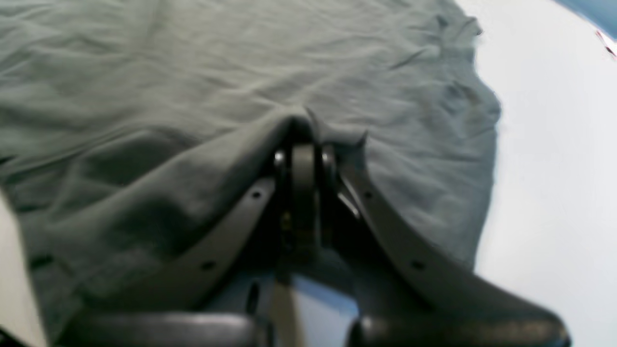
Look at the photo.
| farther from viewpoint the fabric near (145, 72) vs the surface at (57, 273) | fabric near (145, 72) |
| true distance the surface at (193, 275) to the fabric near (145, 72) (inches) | 6.2 |
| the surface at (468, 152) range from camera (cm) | 16.9 |
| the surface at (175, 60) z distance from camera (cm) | 17.3 |
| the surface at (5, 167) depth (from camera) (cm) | 10.3 |
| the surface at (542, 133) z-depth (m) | 0.226 |
